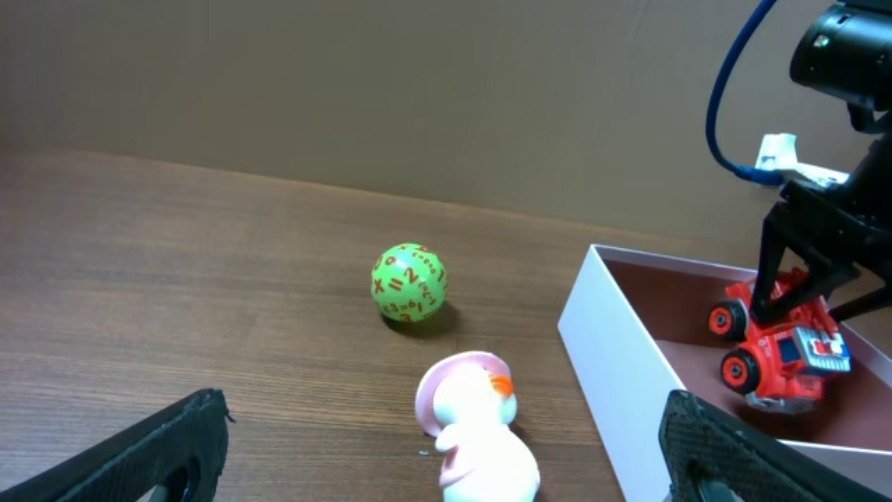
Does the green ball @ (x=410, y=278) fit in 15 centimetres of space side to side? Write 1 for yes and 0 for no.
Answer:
1
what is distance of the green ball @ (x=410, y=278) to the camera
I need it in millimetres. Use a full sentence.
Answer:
Along the camera's viewing axis, the green ball @ (x=410, y=278) is 352 millimetres out.
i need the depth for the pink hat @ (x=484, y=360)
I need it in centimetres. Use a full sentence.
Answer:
The pink hat @ (x=484, y=360) has a depth from the camera of 29.5 centimetres.
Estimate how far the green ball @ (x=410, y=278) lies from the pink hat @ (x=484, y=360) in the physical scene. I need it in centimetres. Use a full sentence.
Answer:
The pink hat @ (x=484, y=360) and the green ball @ (x=410, y=278) sit about 9.3 centimetres from each other.
